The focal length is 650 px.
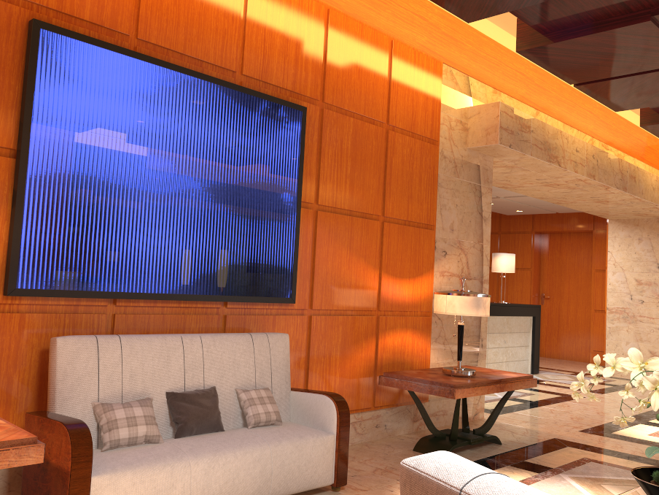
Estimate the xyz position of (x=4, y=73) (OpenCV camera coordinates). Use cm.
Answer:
(-168, -90, 331)

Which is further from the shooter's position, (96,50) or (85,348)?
(96,50)

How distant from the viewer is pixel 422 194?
19.4 ft

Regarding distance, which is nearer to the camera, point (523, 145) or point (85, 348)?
point (85, 348)

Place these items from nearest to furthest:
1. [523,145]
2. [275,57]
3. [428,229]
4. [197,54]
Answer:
[197,54] → [275,57] → [428,229] → [523,145]

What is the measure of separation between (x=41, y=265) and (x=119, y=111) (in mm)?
985

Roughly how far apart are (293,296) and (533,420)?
136 inches

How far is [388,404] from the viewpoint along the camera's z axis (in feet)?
18.2

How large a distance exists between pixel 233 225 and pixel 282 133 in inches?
31.4

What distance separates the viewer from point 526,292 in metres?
14.0

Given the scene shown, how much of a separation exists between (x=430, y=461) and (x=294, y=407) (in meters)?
3.16

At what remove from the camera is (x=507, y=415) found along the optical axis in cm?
698

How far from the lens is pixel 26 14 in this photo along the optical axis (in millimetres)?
3386

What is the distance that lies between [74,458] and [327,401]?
1.67 m

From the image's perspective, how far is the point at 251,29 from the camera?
14.7 feet

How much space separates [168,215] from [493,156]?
13.3ft

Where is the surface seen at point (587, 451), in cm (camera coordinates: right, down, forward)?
(219, 172, 552)

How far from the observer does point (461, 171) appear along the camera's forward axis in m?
6.46

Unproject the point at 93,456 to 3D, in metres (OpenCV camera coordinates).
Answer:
(-1.14, 1.01, 3.13)

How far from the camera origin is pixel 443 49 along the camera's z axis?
6.21 metres

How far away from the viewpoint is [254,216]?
443 centimetres

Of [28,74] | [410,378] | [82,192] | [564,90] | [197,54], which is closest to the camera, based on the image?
[28,74]

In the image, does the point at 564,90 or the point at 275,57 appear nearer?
the point at 275,57
